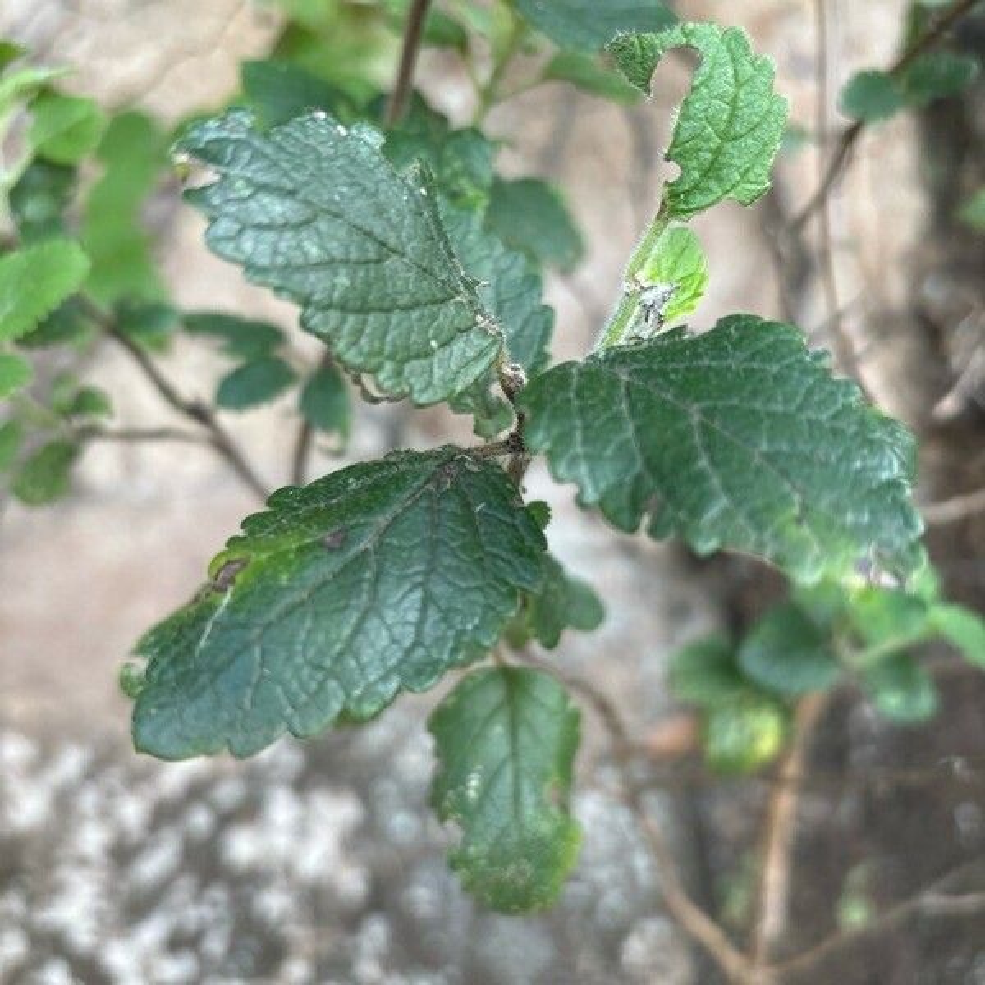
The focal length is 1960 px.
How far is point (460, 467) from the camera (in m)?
0.187
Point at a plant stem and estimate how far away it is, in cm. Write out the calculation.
Pixel: (627, 283)
Opposite edges: (604, 348), (664, 206)
Span in pixels = √((664 − 604)² + (348 − 206)²) = 154 px
Real span ≈ 1.5 cm
Distance from the camera = focal length × real span ÷ span in pixels = 1960 × 1.5 ÷ 154 = 19.1 cm
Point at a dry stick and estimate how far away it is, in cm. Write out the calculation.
Pixel: (652, 833)
Opposite edges: (527, 652), (734, 980)
Span in pixels = √((734 − 527)² + (980 − 652)²) = 388 px
Real span ≈ 6.0 cm
Distance from the camera = focal length × real span ÷ span in pixels = 1960 × 6.0 ÷ 388 = 30.3 cm
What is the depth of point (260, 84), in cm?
23.7
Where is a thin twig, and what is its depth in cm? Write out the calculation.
Pixel: (782, 836)
Opposite edges: (759, 967), (811, 695)
Span in pixels = √((811 − 759)² + (967 − 695)²) = 277 px
Real span ≈ 4.6 cm
Distance from the camera = focal length × real span ÷ span in pixels = 1960 × 4.6 ÷ 277 = 32.5 cm
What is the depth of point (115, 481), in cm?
38.4
